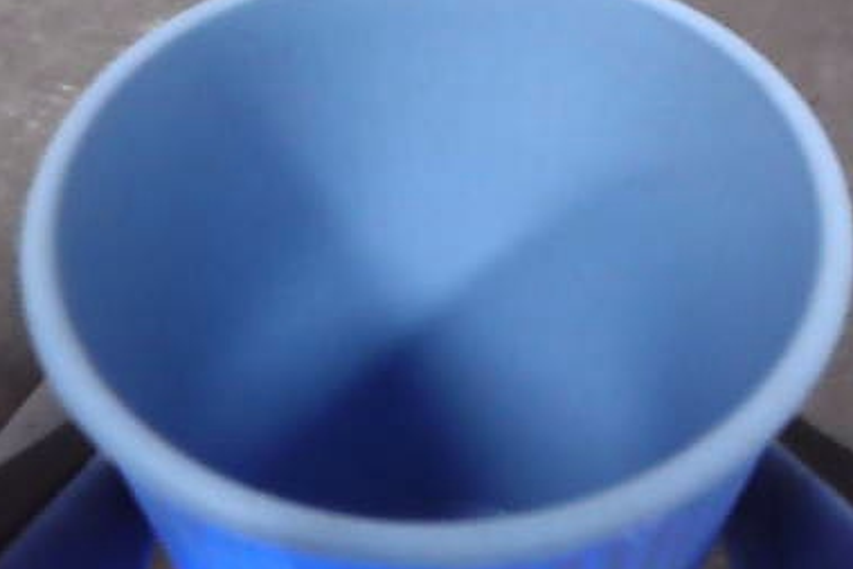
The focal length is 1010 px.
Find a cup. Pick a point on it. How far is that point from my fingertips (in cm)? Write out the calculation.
Where the fingertips would meet: pixel (440, 401), depth ≈ 13.4 cm
Cup: pixel (440, 264), depth ≈ 14.3 cm
Forward = object depth - fingertip depth = 14.3 - 13.4 = 0.9 cm
Right of the fingertips ≈ 0.0 cm
Down from the fingertips ≈ -1.8 cm
Straight-line distance = √(forward² + right² + down²) = √(0.9² + 0.0² + (-1.8)²) = 2.0 cm
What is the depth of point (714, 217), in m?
0.108
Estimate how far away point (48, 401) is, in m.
0.355
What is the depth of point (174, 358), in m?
0.115
